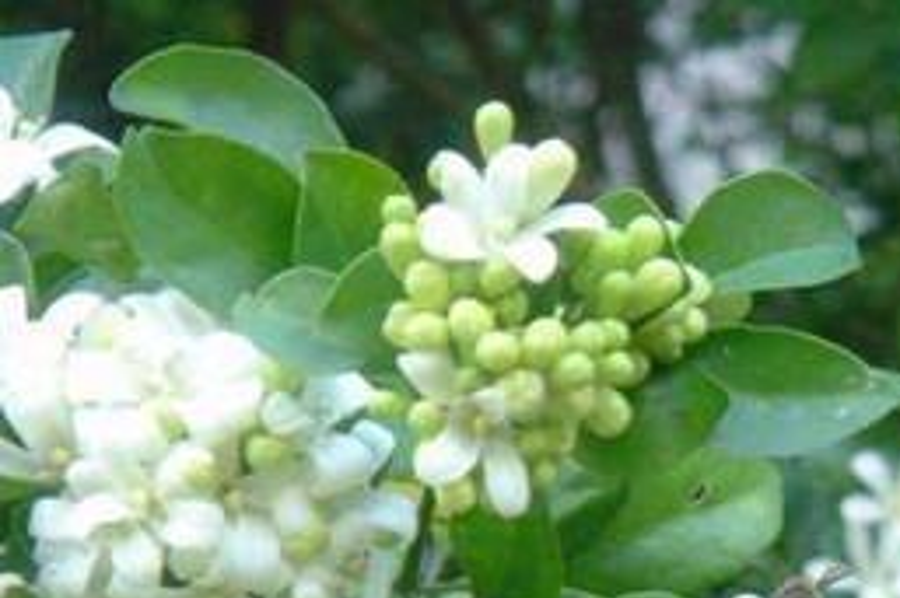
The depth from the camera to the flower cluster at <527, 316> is 68.6 centimeters.
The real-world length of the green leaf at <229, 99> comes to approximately 3.4 centimeters.
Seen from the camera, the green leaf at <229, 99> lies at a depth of 74.3 centimeters.
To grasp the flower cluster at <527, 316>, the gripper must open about 5.2 centimeters.
